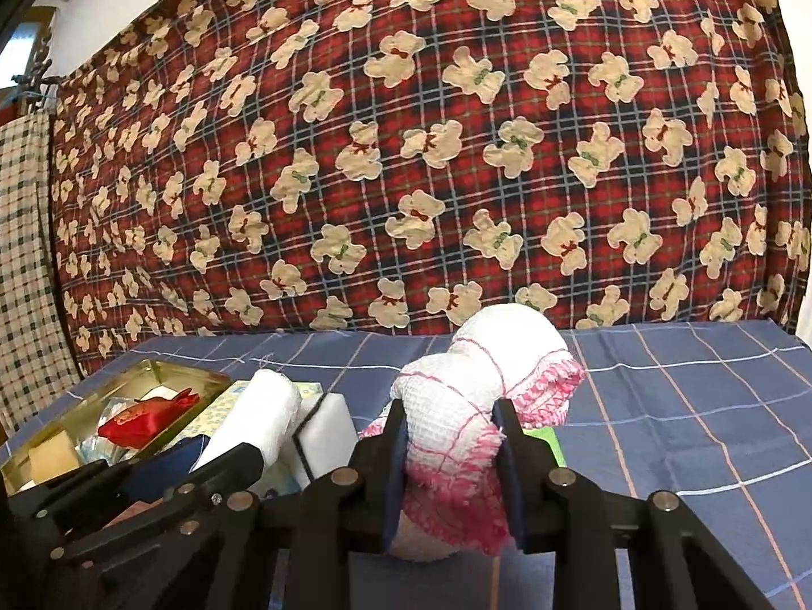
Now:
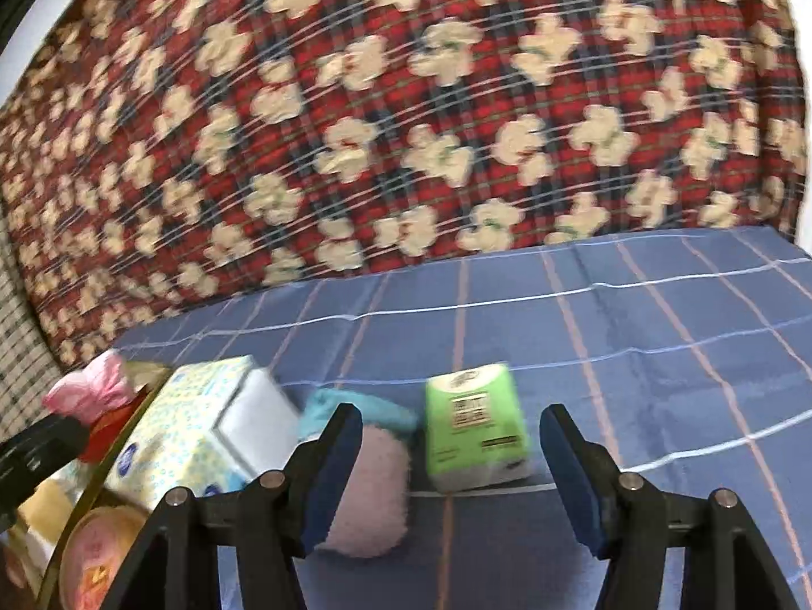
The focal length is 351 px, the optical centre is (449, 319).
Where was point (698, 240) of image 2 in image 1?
[707, 332]
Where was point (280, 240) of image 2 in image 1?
[336, 289]
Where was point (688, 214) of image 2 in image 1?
[700, 309]
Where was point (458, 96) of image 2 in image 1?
[518, 188]
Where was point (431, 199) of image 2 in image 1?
[482, 276]
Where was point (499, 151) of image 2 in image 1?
[546, 242]
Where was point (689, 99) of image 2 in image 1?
[710, 205]
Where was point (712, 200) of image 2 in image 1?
[722, 297]
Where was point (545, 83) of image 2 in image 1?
[592, 186]
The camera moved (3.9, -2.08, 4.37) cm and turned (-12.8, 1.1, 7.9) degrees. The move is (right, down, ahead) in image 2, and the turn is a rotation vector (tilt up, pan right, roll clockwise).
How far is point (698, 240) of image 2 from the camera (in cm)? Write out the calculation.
Match in image 1: (707, 332)
Lens distortion: too large to triangulate
Depth ~ 33.5 cm
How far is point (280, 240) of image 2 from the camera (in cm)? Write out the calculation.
Match in image 1: (336, 289)
Lens distortion: too large to triangulate
Depth ~ 39.5 cm
